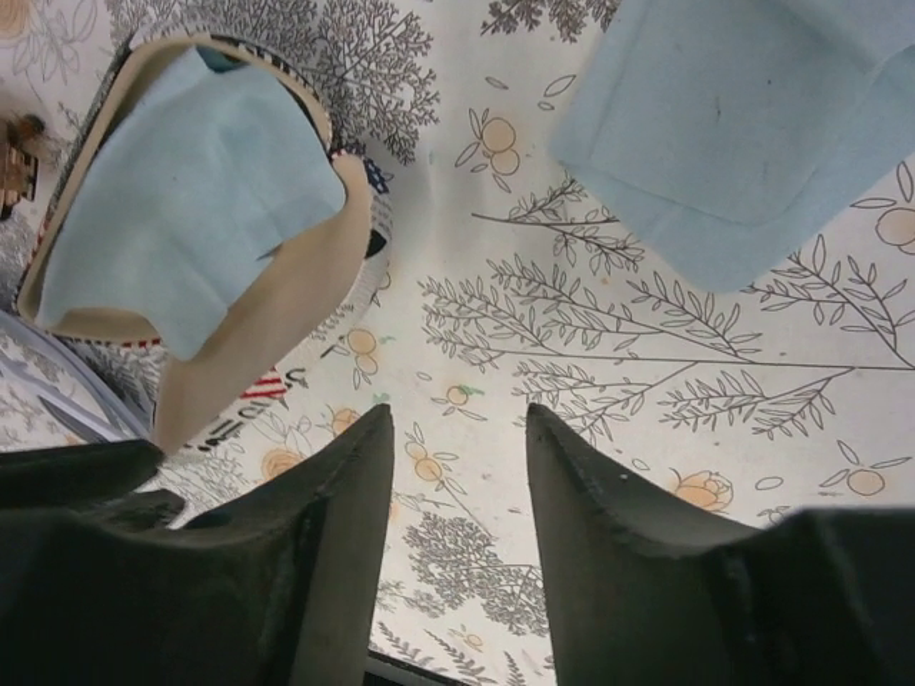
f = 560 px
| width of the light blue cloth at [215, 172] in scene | 7 centimetres |
